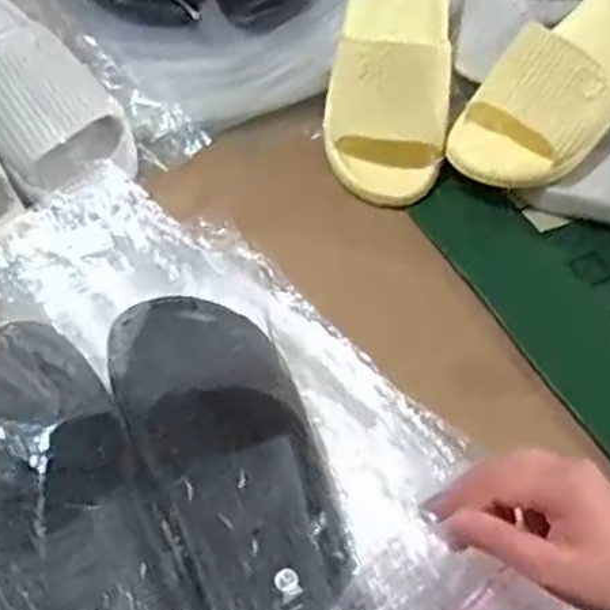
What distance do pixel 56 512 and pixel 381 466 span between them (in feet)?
0.681

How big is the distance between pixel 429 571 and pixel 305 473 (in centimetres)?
9.8

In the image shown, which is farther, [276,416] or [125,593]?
[276,416]

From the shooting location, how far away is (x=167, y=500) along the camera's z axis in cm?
43.7

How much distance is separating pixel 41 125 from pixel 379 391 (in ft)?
1.146

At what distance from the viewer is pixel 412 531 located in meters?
0.477

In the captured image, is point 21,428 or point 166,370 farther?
point 166,370

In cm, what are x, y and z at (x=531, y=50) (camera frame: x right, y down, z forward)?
(18.6, -20.5, 67.4)

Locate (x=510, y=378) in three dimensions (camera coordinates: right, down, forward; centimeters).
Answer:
(15.4, 5.7, 58.7)

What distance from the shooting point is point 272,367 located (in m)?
0.491

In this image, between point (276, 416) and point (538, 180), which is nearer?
point (276, 416)

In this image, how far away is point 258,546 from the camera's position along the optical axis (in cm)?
43.6

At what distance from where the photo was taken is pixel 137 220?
617mm

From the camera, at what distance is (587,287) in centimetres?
63.3

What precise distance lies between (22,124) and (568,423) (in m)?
0.483

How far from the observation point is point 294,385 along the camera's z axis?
54.7cm

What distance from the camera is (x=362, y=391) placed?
0.551m

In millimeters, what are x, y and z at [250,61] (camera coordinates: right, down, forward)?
(-50, -219, 753)

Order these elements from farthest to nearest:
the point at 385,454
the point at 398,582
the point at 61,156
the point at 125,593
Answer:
1. the point at 61,156
2. the point at 385,454
3. the point at 398,582
4. the point at 125,593

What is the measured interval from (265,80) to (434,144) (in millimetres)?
163

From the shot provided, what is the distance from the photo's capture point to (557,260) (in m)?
0.645

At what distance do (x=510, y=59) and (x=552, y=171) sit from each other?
99 millimetres

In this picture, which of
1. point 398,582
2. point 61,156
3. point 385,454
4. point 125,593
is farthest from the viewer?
point 61,156
